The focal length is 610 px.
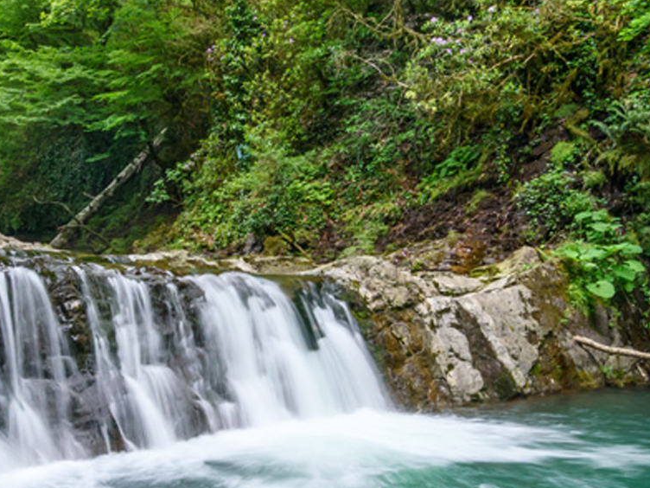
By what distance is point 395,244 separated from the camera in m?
9.51

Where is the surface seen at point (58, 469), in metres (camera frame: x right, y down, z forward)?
(-2.08, 1.76, 4.51)

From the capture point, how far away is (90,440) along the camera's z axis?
489 centimetres

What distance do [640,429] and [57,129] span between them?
1478 centimetres

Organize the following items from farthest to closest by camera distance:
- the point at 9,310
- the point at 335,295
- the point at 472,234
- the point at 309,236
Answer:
the point at 309,236 → the point at 472,234 → the point at 335,295 → the point at 9,310

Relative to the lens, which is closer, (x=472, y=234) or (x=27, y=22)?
(x=472, y=234)

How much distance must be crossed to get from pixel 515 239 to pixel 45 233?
12641 millimetres

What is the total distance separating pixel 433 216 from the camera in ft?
31.4

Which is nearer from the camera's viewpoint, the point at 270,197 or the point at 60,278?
the point at 60,278

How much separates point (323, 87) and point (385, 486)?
935 cm

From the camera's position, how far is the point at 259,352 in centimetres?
639

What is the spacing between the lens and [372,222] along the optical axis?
9.97 m

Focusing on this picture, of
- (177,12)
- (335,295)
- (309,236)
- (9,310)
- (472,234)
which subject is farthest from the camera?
(177,12)

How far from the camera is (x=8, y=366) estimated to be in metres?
4.75

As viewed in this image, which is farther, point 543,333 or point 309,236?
point 309,236

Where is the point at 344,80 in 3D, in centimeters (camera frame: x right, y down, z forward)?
(30, -309, 1180)

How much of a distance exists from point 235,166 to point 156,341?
6.89m

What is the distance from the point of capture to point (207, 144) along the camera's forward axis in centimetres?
1277

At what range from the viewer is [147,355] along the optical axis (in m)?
5.59

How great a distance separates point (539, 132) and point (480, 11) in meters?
2.06

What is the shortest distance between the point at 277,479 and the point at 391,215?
610 cm

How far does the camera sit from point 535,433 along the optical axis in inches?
227

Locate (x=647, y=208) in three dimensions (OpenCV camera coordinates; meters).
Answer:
(3.80, -0.42, 7.99)
